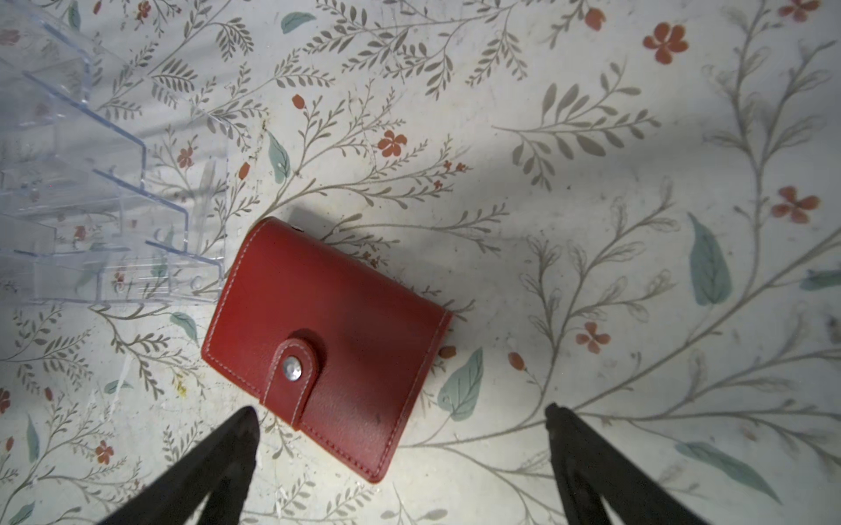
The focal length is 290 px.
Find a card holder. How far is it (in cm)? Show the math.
Position in the image: (325, 346)
Edges: (221, 294), (416, 400)
Size in the image = √((416 - 221)² + (400 - 294)²) = 222 px
True size ≈ 9.9 cm
Distance = focal length × true size / size in the image = 290 × 9.9 / 222 = 12.9 cm
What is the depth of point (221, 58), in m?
0.19
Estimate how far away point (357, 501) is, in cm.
14.5
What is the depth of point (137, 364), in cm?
18.5
